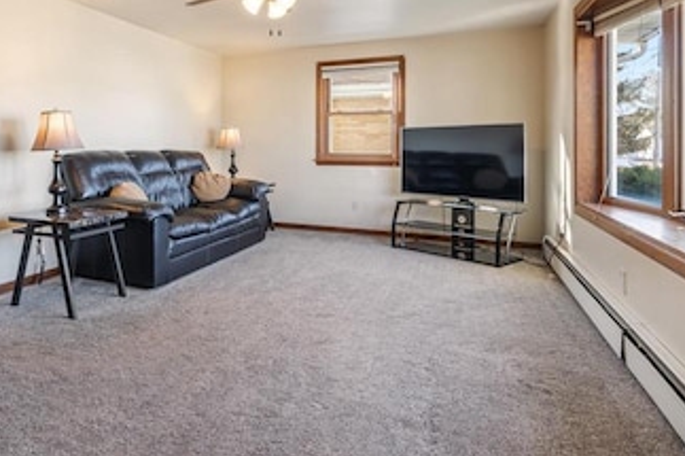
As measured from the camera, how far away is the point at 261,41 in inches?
235

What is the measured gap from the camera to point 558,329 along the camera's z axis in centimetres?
367

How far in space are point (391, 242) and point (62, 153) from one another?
3616 mm

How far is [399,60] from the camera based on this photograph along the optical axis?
6336 mm

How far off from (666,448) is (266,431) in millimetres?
1453

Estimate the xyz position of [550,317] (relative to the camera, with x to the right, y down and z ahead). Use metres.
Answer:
(1.24, 0.51, 3.92)

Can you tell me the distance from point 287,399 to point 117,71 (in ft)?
12.4

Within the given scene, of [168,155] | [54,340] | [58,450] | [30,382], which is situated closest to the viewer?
[58,450]

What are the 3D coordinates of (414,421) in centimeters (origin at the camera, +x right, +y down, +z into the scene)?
(24, 75, 240)

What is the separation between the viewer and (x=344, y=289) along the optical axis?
4.26 m

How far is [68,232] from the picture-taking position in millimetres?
3253

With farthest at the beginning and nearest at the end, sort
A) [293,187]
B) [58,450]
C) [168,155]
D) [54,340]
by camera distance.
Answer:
[293,187], [168,155], [54,340], [58,450]

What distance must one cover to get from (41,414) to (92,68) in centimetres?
338

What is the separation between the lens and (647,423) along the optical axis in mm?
2582

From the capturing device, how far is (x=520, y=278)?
4909 millimetres

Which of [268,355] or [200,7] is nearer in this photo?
[268,355]

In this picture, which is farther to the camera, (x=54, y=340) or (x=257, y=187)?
(x=257, y=187)

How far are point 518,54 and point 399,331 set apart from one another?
3.91m

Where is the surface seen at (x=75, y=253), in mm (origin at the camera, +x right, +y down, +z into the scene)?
(-2166, 215, 3960)

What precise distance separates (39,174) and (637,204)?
4.29 metres

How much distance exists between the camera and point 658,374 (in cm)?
267

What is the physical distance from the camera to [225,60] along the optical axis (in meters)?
6.87
